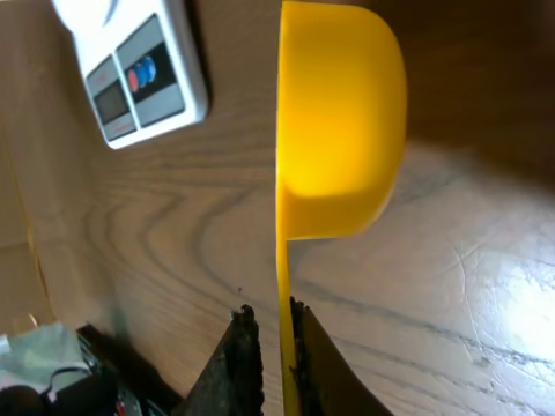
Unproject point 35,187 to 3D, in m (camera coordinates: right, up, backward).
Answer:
(-0.461, 0.038, -0.689)

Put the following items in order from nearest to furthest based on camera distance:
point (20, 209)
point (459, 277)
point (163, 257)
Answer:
point (459, 277) → point (163, 257) → point (20, 209)

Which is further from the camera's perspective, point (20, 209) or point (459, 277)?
point (20, 209)

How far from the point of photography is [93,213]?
445 millimetres

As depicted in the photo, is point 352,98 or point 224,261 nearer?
point 352,98

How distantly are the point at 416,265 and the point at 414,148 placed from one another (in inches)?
1.77

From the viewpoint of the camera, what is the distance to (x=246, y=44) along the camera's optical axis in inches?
7.33

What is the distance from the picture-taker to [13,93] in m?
0.646

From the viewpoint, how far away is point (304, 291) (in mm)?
198

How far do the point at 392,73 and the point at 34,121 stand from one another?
2.082 ft

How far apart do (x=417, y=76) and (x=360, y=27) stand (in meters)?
0.039

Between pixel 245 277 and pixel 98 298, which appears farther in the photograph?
pixel 98 298

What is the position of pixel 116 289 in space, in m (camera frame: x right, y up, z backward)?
(-0.197, -0.100, -0.449)

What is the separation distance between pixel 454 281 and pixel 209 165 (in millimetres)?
154

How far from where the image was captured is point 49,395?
0.441 metres

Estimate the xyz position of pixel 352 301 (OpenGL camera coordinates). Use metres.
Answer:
(0.034, -0.043, -0.176)

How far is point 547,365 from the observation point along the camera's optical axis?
0.122 metres

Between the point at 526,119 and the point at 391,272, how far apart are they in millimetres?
74

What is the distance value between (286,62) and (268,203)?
0.115 meters

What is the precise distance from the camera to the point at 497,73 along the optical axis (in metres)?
0.113

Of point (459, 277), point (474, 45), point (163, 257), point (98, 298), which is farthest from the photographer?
point (98, 298)

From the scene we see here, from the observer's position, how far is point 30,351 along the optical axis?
0.881 metres

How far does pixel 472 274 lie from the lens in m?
0.133
